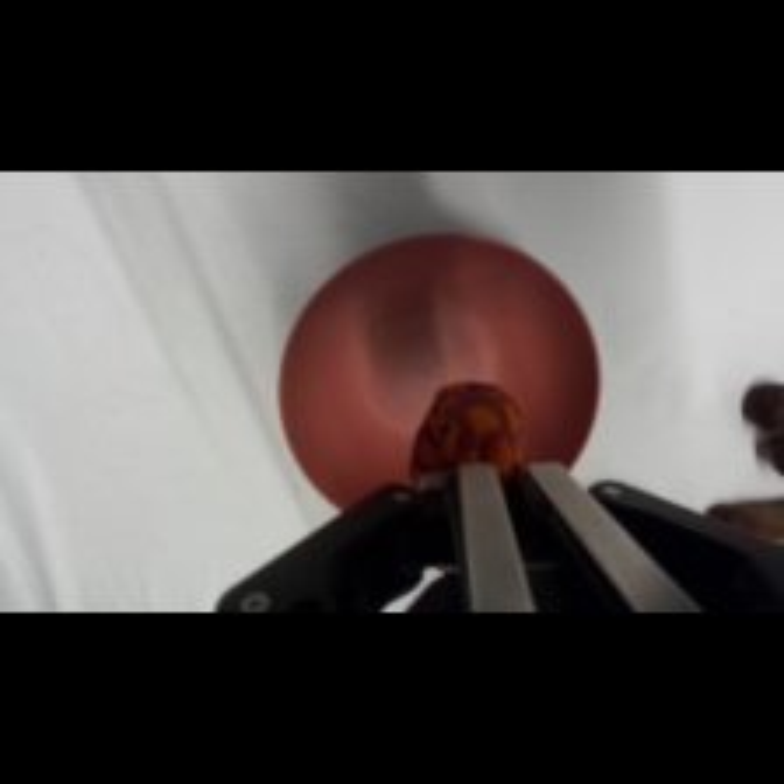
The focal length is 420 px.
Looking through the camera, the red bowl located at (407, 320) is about 27.4 cm away.
